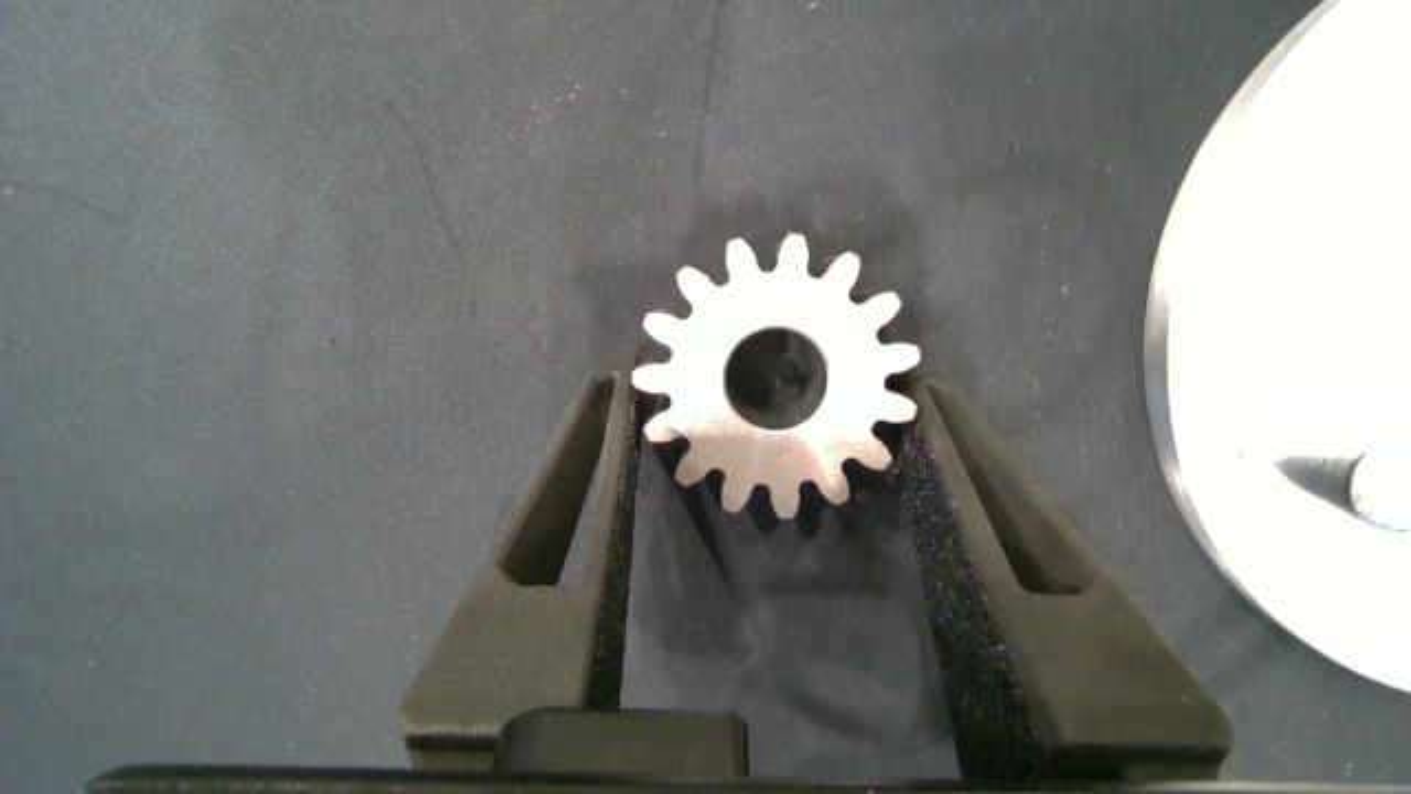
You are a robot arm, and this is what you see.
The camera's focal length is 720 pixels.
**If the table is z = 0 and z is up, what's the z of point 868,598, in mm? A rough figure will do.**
It's 0 millimetres up.

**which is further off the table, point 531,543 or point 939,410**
Point 531,543 is higher.

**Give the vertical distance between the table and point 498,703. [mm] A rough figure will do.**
Its height is 68 millimetres.

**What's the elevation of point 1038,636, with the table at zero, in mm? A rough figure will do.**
It's 60 millimetres up.

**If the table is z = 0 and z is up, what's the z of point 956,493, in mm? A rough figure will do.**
It's 40 millimetres up.

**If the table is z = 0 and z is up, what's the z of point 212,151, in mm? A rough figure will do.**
Its height is 0 millimetres.

